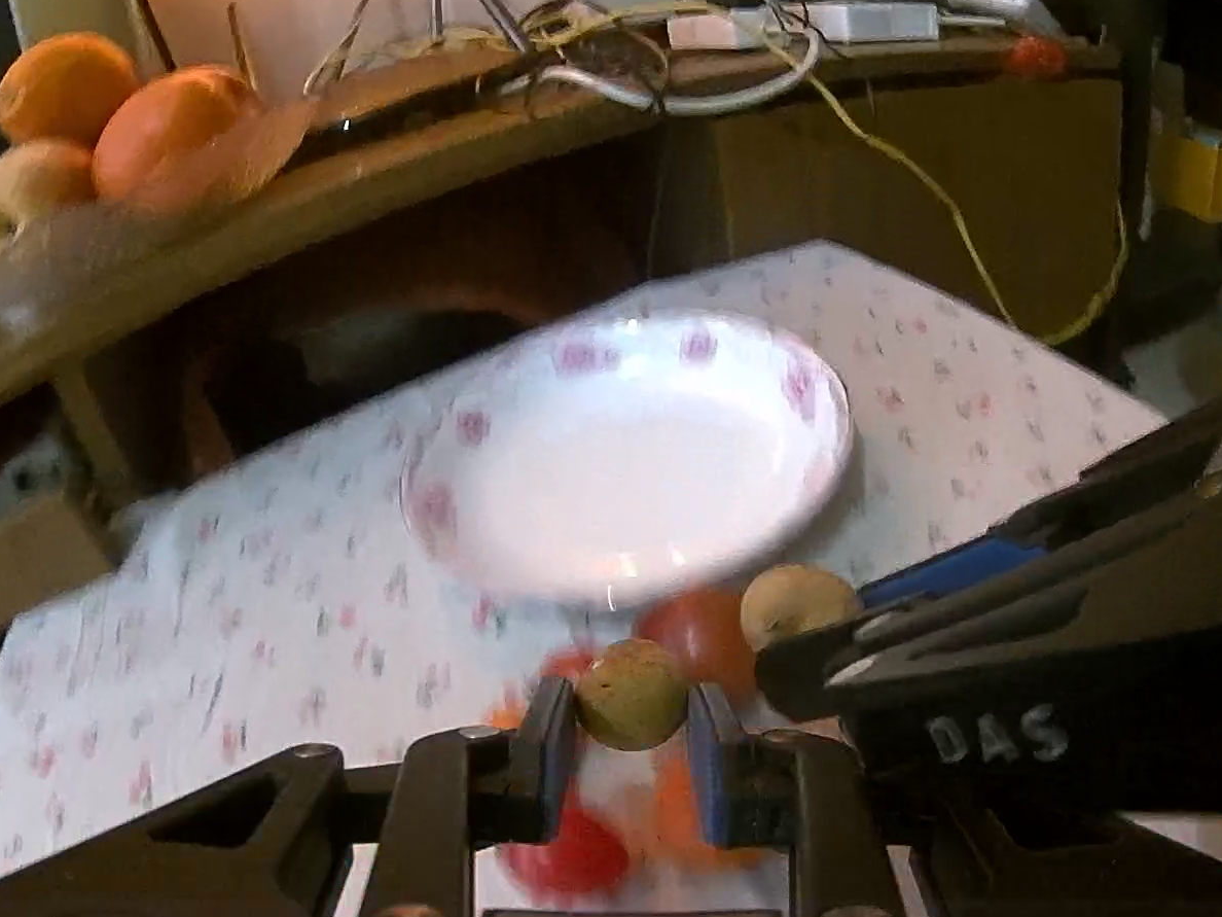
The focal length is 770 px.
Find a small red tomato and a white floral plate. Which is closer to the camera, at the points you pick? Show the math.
Small red tomato: at (586, 856), depth ≈ 18.7 cm
White floral plate: at (621, 461), depth ≈ 33.2 cm
Comparison: 18.7 < 33.2
Closer: small red tomato
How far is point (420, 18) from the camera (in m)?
0.62
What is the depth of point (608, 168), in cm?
57.8
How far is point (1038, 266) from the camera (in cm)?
56.1
